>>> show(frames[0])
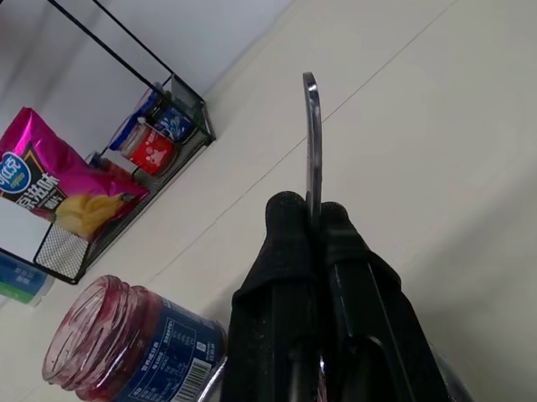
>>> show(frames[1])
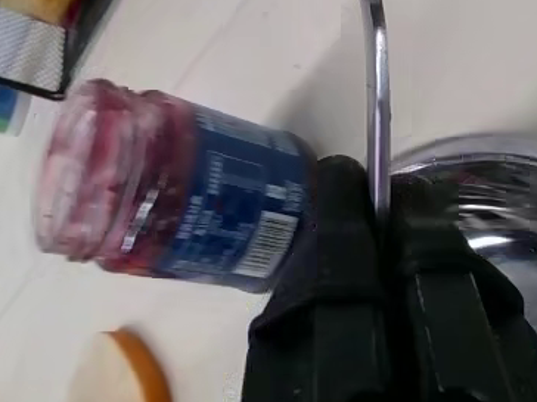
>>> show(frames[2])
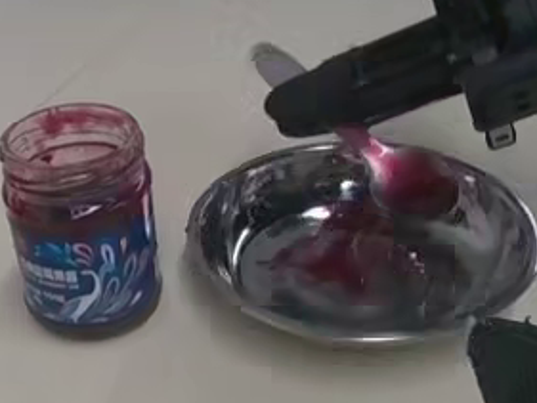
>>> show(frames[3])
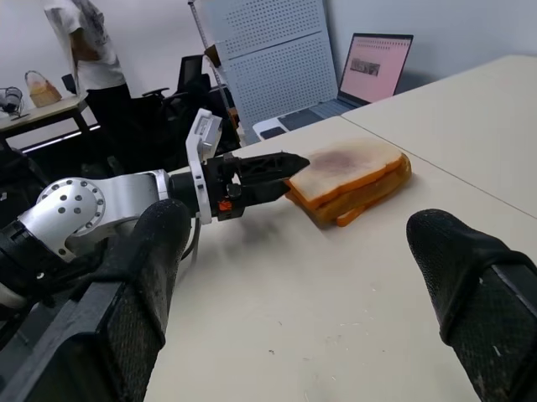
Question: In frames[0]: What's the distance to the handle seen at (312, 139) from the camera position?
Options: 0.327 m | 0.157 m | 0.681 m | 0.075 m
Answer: 0.075 m

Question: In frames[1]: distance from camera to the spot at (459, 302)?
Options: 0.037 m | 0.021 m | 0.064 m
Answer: 0.064 m

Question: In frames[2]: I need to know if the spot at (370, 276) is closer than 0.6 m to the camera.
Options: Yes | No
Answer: Yes

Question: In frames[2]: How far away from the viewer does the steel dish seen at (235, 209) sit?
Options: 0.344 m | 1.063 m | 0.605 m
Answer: 0.344 m

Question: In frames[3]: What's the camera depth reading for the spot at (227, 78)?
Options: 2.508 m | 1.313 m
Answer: 1.313 m

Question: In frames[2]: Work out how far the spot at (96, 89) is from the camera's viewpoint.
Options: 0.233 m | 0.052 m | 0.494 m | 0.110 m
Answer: 0.494 m

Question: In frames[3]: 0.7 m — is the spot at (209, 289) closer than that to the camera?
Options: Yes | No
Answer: Yes

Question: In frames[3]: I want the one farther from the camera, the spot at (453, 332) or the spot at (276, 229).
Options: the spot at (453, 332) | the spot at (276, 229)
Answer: the spot at (276, 229)

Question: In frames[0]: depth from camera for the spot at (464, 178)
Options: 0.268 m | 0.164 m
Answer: 0.164 m

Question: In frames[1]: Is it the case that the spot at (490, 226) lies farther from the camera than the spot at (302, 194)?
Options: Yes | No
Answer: No

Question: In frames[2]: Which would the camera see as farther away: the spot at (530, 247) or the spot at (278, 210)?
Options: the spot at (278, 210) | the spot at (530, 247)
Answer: the spot at (278, 210)

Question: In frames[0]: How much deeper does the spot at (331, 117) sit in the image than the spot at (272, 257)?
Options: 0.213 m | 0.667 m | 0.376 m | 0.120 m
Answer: 0.213 m

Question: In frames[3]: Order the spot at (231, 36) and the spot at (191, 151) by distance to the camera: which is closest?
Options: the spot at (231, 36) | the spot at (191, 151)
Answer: the spot at (191, 151)

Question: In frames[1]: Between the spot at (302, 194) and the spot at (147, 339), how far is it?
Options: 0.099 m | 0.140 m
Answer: 0.140 m

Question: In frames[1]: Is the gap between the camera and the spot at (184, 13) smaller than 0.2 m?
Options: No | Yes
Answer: No

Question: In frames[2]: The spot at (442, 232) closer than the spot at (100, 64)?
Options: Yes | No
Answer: Yes

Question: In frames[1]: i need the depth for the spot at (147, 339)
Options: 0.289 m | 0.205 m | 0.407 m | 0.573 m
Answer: 0.289 m

